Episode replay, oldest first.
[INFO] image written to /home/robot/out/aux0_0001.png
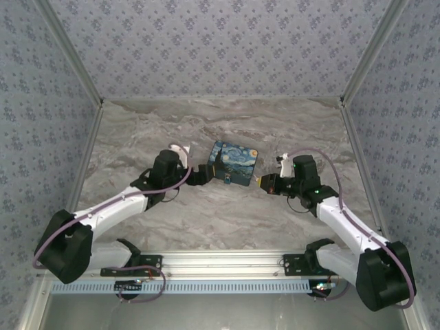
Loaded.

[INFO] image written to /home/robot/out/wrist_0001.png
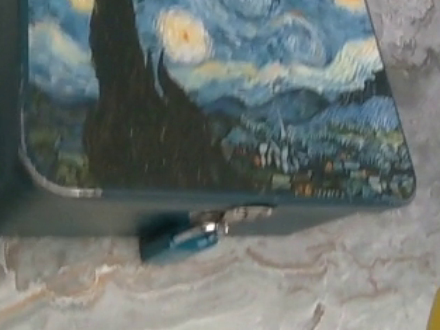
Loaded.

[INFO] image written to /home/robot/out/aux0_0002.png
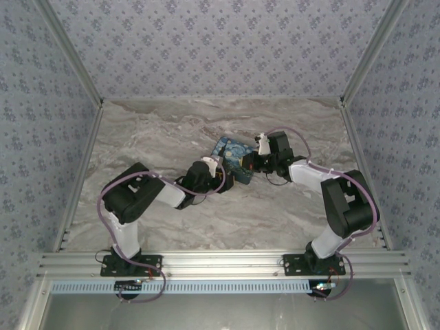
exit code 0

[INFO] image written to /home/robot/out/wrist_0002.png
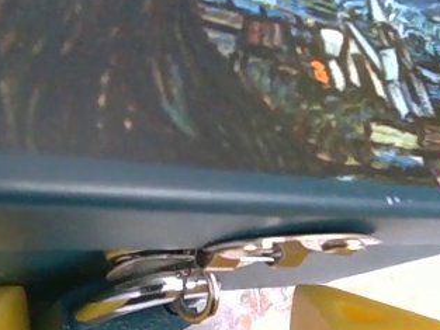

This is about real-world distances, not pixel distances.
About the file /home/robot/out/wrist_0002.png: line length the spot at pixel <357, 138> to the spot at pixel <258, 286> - 7.1 centimeters
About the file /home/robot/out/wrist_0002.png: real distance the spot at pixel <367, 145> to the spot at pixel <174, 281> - 3.2 centimeters
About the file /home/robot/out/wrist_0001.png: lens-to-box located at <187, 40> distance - 19.8 centimeters
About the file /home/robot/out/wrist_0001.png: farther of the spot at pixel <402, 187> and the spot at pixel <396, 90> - the spot at pixel <396, 90>
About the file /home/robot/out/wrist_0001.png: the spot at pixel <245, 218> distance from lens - 21.8 centimeters
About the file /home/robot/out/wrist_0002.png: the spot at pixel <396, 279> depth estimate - 17.7 centimeters
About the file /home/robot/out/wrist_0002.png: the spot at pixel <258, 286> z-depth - 13.2 centimeters
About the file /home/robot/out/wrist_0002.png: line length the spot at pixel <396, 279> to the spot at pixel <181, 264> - 11.4 centimeters
